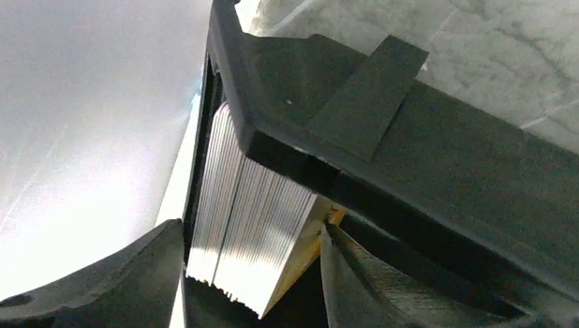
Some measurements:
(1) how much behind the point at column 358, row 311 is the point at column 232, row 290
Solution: 6.2 cm.
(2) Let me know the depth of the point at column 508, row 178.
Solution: 10.1 cm.
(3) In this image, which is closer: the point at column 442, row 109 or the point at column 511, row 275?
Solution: The point at column 511, row 275.
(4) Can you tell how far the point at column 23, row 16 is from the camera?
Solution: 10.1 cm.
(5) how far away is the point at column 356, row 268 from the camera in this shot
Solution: 9.8 cm.
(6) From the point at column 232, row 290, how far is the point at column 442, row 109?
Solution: 9.7 cm.
